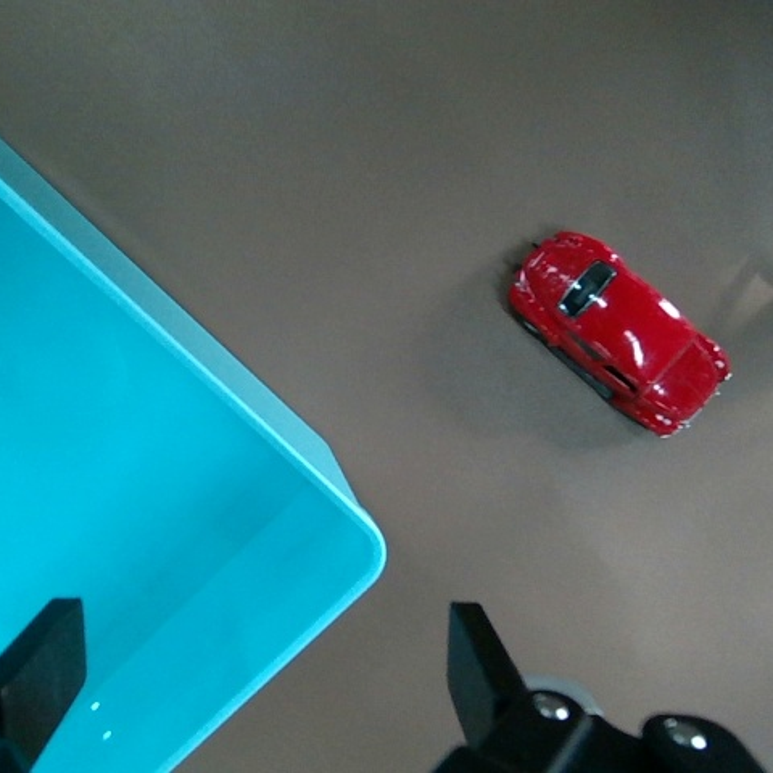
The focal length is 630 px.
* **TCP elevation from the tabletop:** 13.8 cm
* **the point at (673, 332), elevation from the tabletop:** 3.4 cm
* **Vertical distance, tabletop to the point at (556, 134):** 0.0 cm
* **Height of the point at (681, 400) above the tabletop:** 3.0 cm
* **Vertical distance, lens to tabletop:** 28.5 cm
